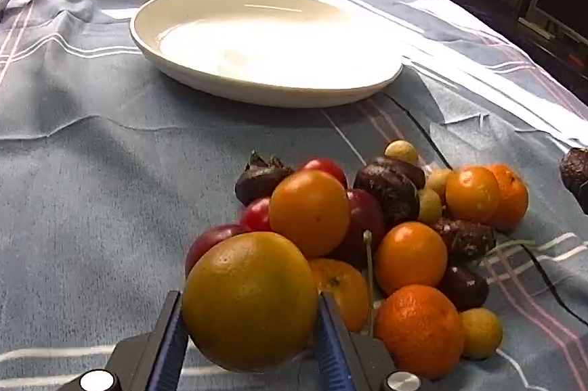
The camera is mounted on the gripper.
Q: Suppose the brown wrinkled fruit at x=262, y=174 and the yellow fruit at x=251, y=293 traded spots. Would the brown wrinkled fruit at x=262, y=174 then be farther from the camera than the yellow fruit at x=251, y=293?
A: no
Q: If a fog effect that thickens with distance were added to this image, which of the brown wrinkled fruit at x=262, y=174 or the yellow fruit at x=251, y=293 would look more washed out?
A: the brown wrinkled fruit
